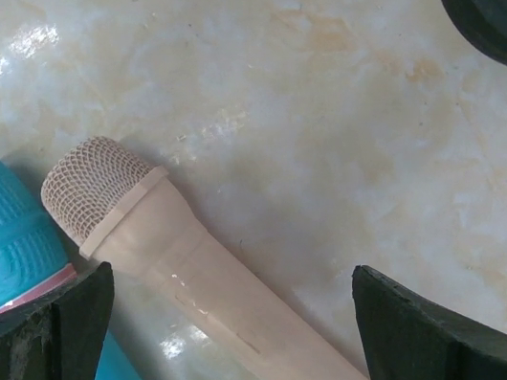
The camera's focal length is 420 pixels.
> Forward gap along the gripper's axis between gripper tips and the beige microphone? (in centimeters)
Around 2.4 centimeters.
> Where's the beige microphone relative to the claw, left or right?
Left.
